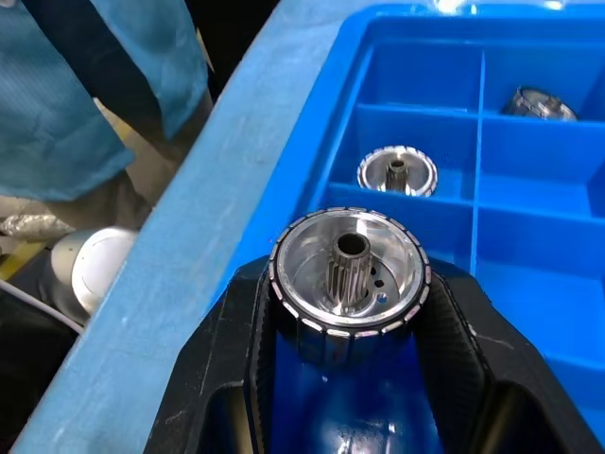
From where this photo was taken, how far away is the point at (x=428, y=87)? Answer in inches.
It's 7.1 in away.
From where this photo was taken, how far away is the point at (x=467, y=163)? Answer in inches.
It's 6.2 in away.
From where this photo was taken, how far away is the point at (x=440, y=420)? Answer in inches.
It's 2.9 in away.
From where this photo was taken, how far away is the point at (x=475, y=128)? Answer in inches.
It's 5.9 in away.
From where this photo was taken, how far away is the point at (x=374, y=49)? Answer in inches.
It's 6.9 in away.
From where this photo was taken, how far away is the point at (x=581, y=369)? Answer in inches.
It's 3.8 in away.
